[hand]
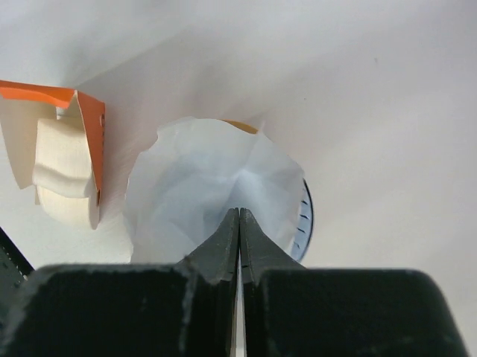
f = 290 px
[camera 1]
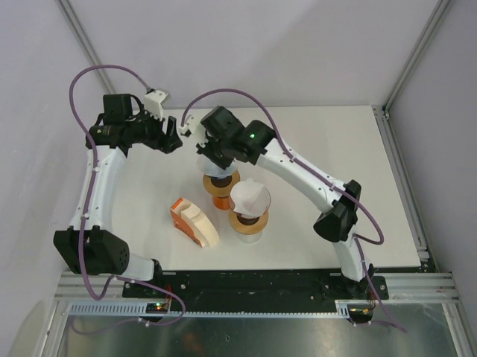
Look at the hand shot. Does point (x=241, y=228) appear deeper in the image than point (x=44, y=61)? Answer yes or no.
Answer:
no
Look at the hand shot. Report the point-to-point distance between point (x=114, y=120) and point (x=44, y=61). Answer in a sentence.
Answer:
Going straight from point (x=114, y=120) to point (x=44, y=61) covers 97mm.
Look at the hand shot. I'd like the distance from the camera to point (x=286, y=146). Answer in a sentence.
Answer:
The z-distance from the camera to point (x=286, y=146) is 392mm.
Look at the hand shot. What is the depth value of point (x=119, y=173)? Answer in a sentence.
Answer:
Point (x=119, y=173) sits 361mm from the camera.
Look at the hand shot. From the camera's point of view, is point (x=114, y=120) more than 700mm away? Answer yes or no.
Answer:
no
